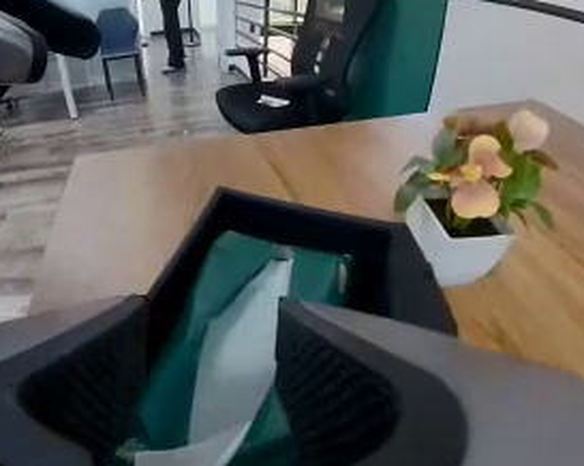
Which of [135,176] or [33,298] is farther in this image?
[135,176]

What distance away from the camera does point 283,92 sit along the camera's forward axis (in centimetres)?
147.0

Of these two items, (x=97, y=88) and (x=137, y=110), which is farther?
(x=97, y=88)

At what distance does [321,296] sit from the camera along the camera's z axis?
0.586 feet

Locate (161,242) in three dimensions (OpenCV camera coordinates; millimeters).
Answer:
(-123, 13, 297)

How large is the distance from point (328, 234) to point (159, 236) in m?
0.175

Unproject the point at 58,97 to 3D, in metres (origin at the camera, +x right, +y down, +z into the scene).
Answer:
(-2.345, -1.279, 2.499)

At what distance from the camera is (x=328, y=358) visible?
96 millimetres

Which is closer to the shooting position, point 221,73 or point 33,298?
point 33,298

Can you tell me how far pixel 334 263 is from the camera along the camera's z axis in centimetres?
20.0

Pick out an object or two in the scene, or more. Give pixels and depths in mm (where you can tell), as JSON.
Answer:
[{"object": "green tissue pack", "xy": [176, 353]}, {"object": "white tissue", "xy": [251, 296], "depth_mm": 170}]

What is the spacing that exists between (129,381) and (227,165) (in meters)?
0.341

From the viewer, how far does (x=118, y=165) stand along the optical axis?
38.2cm

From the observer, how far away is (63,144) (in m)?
1.840

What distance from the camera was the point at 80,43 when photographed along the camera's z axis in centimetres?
13.6

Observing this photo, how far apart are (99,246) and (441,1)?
45.53 inches

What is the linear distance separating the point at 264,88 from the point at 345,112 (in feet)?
1.472

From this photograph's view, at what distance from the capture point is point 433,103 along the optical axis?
104.5 centimetres
